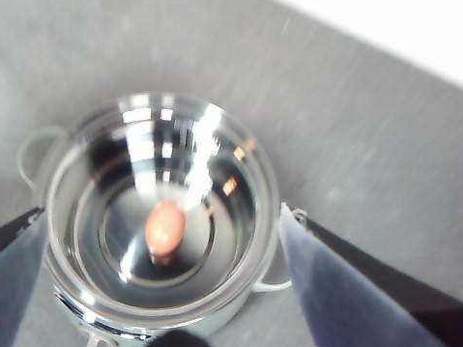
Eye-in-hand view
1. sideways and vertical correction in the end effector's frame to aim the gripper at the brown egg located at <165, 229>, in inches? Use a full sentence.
The in-plane displacement from the gripper axis to the brown egg located at <165, 229> amounts to 0.2 in to the left and 7.7 in down.
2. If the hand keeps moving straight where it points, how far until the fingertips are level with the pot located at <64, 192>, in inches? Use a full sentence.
The pot located at <64, 192> lies ahead of the gripper tips, along the gripper axis, by 11.0 in.
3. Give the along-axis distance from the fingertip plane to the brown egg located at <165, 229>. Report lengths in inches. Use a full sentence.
Along where the gripper points, the separation between its tips and the brown egg located at <165, 229> is 11.3 in.
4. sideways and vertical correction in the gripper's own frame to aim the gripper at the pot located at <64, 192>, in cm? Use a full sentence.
The in-plane displacement from the gripper axis to the pot located at <64, 192> amounts to 10.9 cm to the left and 14.5 cm down.
